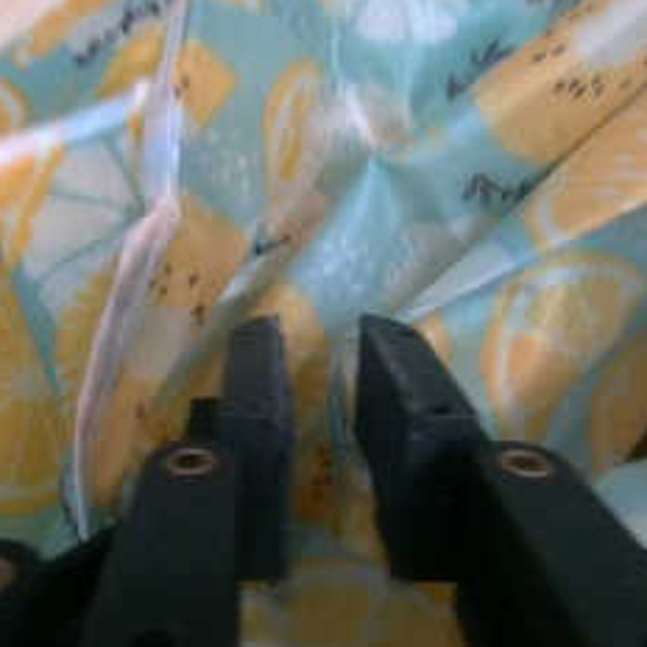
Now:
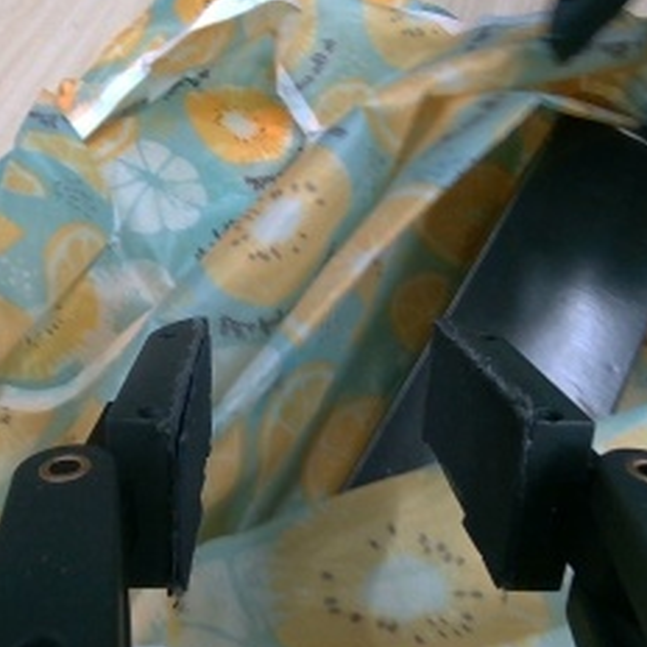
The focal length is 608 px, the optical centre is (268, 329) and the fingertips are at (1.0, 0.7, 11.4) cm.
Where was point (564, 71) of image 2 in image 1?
out of view
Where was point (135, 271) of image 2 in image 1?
[356, 100]
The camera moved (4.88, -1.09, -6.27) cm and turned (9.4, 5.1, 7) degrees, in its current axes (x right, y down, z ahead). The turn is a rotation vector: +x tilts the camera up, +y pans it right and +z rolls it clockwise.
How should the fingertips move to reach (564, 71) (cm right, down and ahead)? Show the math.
In image 1: out of view, so can't triangulate
Estimated depth ≈ 18.2 cm
Right of the camera ≈ 9.0 cm
Down from the camera ≈ -7.8 cm
From the fingertips = (right, down, depth) - fingertips = (9.0, -7.8, 18.2) - (1.0, 0.7, 11.4) = (8.0, -8.5, 6.8) cm
Between the fingers? no
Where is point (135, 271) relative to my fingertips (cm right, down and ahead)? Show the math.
In image 1: (356, 100)
Lens distortion: small
Corrected for the turn = (356, 100) rotated by (-9.4, -5.1, -7) degrees = (277, 204)
Parallax in x = 277 - 135 = 142 px
Pixels from centre = 277 - 268 = 9 px
Depth = (focal length * move right - pixels from centre * move ahead) / parallax = (608 * 4.88 - 9 * (-6.27)) / 142 = (2967.04 - (-56.43)) / 142 = 3023.47 / 142 = 21.3 cm
Right of the camera = (x - centre x) * depth / focal length = (135 - 268) * 21.3 / 608 = -4.7 cm
Down from the camera = (y - centre y) * depth / focal length = (271 - 329) * 21.3 / 608 = -2.0 cm
From the fingertips = (right, down, depth) - fingertips = (-4.7, -2.0, 21.3) - (1.0, 0.7, 11.4) = (-5.7, -2.7, 9.9) cm
Between the fingers? no
